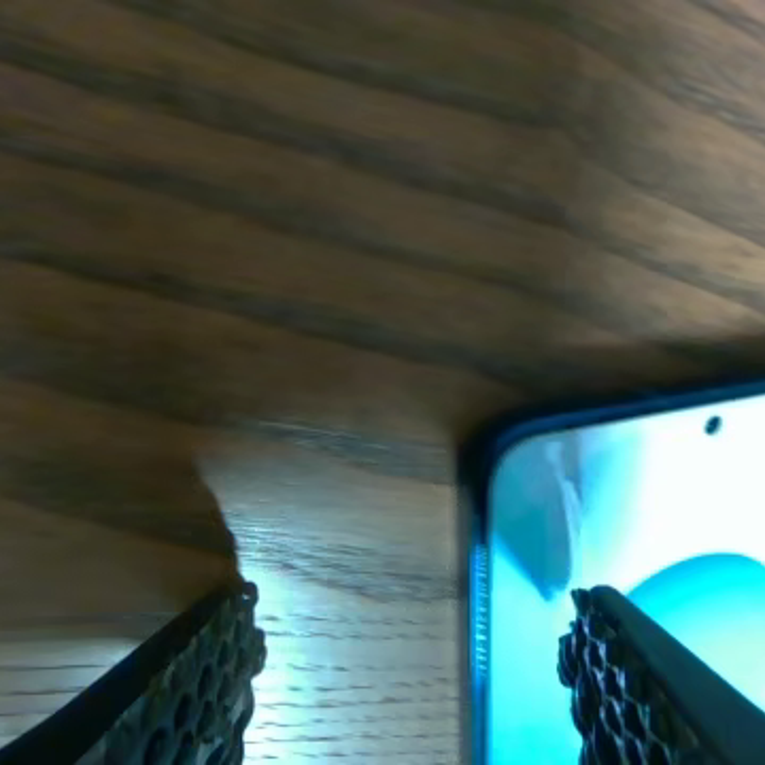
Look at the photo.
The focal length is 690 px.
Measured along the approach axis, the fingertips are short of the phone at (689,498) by 1.6 centimeters.
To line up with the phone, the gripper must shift right.
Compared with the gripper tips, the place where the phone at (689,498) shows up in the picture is higher.
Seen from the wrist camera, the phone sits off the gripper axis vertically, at 1.0 centimeters up.
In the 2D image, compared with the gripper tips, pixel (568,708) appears lower.
